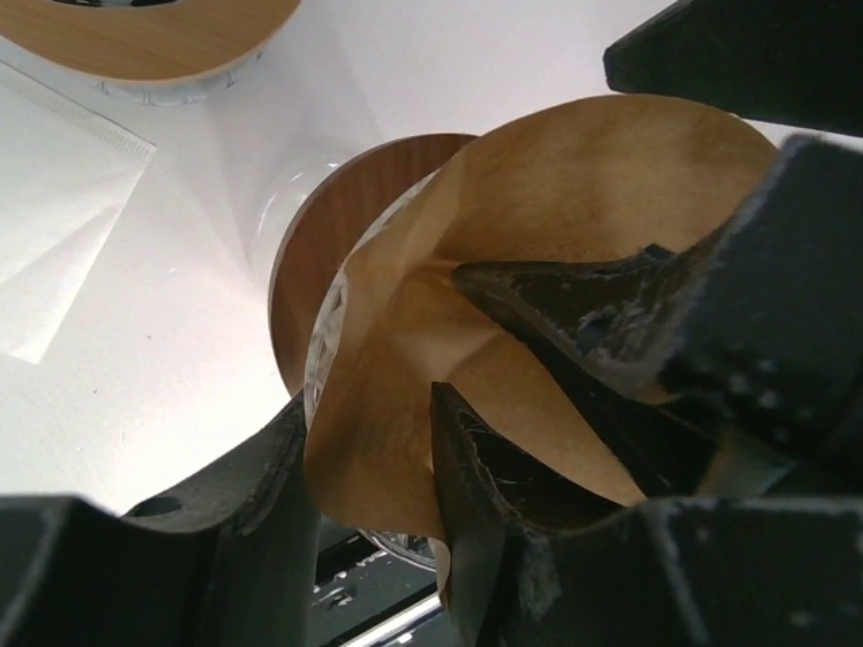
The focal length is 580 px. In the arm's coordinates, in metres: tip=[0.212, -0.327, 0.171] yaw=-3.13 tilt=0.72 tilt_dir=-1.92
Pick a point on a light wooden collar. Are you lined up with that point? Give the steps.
Light wooden collar: pixel (177, 41)
Spot straight below the gripper: (378, 394)
Gap right in the picture ≈ -0.044 m
Gap up in the picture ≈ 0.095 m
Picture right, in the arm's axes = (cos(yaw), sin(yaw)) = (cos(-3.13), sin(-3.13)) = (-1.000, -0.012)
Picture up, in the arm's axes = (-sin(yaw), cos(yaw)) = (0.012, -1.000)
Move = gap right × picture right + gap up × picture up = -0.044 × (-1.000, -0.012) + 0.095 × (0.012, -1.000) = (0.045, -0.094) m
Target = tip + move = (0.212, -0.327) + (0.045, -0.094) = (0.257, -0.421) m
Distance to move = √(0.045² + (-0.094)²) = 0.104 m
Lined up (within 0.02 m)? 0.104 ≥ 0.02, so no
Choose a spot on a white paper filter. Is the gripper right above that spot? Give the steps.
White paper filter: pixel (2, 171)
Spot straight below the gripper: (378, 394)
Gap right in the picture ≈ -0.123 m
Gap up in the picture ≈ 0.062 m
Picture right, in the arm's axes = (cos(yaw), sin(yaw)) = (cos(-3.13), sin(-3.13)) = (-1.000, -0.012)
Picture up, in the arm's axes = (-sin(yaw), cos(yaw)) = (0.012, -1.000)
Move = gap right × picture right + gap up × picture up = -0.123 × (-1.000, -0.012) + 0.062 × (0.012, -1.000) = (0.124, -0.061) m
Target = tip + move = (0.212, -0.327) + (0.124, -0.061) = (0.336, -0.388) m
Distance to move = √(0.124² + (-0.061)²) = 0.138 m
Lined up (within 0.02 m)? 0.138 ≥ 0.02, so no
